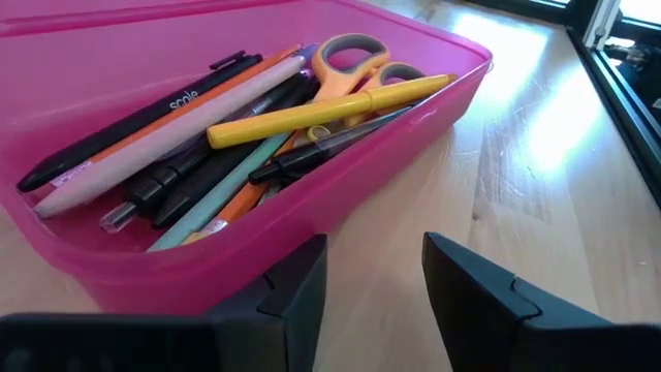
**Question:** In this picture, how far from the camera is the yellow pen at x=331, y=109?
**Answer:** ~6 in

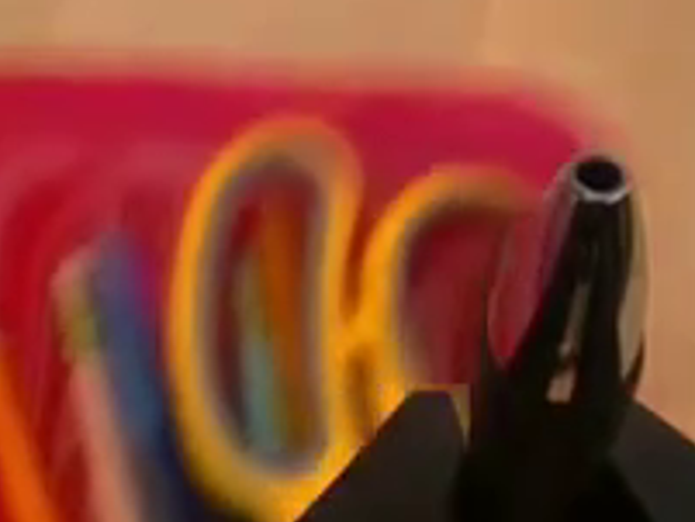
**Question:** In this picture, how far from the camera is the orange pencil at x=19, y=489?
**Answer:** ~9 in

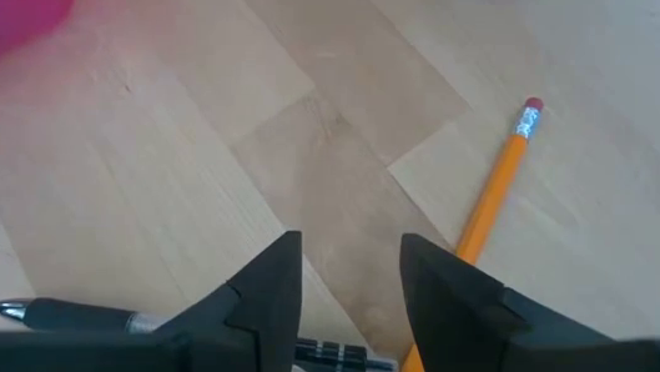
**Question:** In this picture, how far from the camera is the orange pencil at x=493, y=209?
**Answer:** ~6 in

